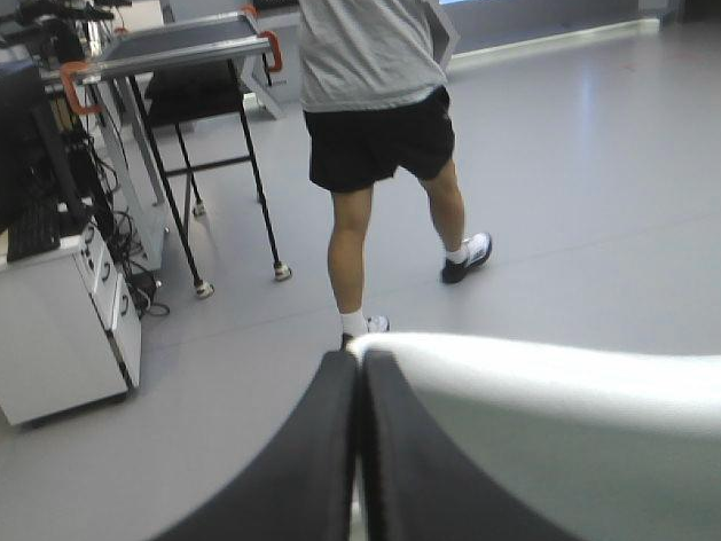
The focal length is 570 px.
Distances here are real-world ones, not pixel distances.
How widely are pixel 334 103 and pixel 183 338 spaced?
114.3 centimetres

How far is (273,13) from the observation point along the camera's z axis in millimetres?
3618

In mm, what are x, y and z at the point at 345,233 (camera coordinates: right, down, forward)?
(-38, -96, 1449)

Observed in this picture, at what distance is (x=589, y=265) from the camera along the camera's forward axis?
210.2 centimetres

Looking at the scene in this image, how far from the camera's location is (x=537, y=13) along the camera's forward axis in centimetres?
427.4

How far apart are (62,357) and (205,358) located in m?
0.443

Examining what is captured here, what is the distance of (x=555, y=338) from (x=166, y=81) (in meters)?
1.645

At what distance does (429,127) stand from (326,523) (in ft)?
4.324

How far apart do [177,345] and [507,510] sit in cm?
208.0

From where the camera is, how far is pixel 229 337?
2026 mm

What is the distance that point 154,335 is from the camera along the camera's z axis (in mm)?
2092

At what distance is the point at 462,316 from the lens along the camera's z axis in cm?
193.9

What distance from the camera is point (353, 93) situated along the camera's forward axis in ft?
4.166

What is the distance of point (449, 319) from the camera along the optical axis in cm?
193.6

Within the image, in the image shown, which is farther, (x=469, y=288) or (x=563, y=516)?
(x=469, y=288)

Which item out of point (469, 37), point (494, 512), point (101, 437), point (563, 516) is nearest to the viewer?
point (494, 512)

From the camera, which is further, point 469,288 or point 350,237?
point 469,288

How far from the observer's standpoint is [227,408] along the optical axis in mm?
1730

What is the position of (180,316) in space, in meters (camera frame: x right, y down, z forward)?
(-0.685, 0.176, 2.173)

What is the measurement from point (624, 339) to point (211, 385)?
1.282 m

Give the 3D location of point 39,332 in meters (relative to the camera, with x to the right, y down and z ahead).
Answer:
(-0.891, 0.172, 1.597)

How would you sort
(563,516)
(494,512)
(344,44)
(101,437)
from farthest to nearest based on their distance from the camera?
(101,437)
(344,44)
(563,516)
(494,512)

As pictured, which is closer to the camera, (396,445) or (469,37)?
(396,445)
